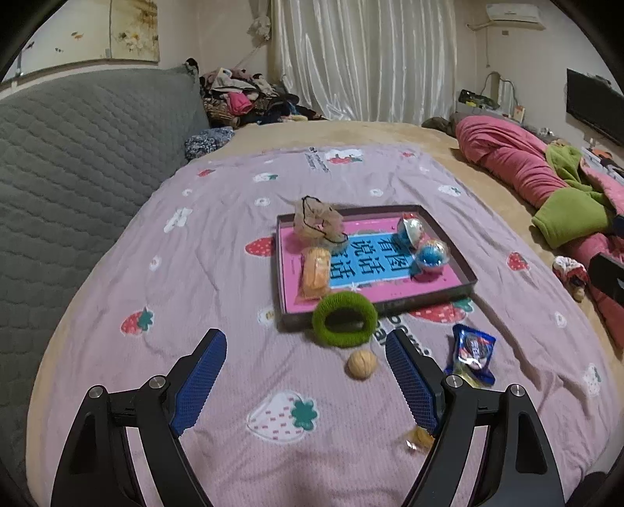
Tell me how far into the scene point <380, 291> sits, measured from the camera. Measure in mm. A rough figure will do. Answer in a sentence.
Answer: The distance between the lens and point <380, 291> is 342 mm.
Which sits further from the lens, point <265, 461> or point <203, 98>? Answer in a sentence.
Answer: In terms of distance to the camera, between point <203, 98> and point <265, 461> the larger belongs to point <203, 98>.
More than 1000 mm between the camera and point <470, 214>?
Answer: nope
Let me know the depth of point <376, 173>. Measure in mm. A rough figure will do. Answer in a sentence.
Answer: The depth at point <376, 173> is 624 mm.
